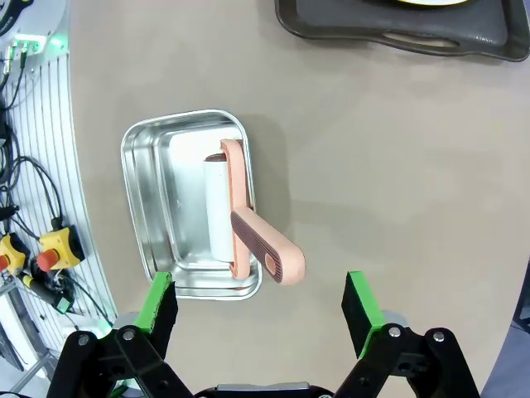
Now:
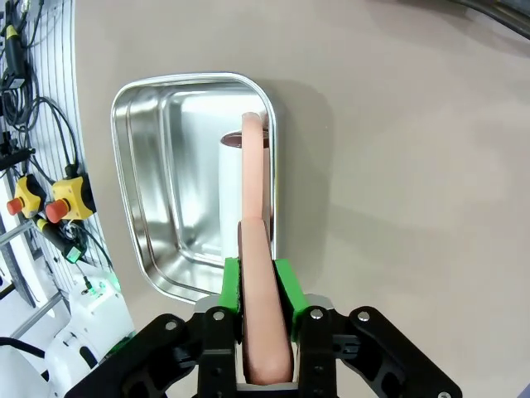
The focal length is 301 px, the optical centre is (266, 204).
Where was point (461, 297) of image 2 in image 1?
[412, 258]
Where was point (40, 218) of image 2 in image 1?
[25, 275]
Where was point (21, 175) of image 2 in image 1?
[4, 234]
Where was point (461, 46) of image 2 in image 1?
[367, 69]
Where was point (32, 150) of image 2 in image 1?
[17, 207]
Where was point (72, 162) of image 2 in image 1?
[57, 216]
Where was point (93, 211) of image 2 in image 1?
[81, 258]
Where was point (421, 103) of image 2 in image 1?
[344, 115]
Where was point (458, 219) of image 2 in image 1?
[390, 194]
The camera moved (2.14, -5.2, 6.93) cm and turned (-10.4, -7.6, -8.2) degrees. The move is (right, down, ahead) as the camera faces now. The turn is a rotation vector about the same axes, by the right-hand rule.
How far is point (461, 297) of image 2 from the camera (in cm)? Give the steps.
Same point in image 1: (412, 258)
Lens distortion: too large to triangulate
Depth by eye ≈ 22.3 cm
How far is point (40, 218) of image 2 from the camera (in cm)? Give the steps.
Same point in image 1: (25, 275)
Lens distortion: too large to triangulate
Depth by eye ≈ 60.9 cm
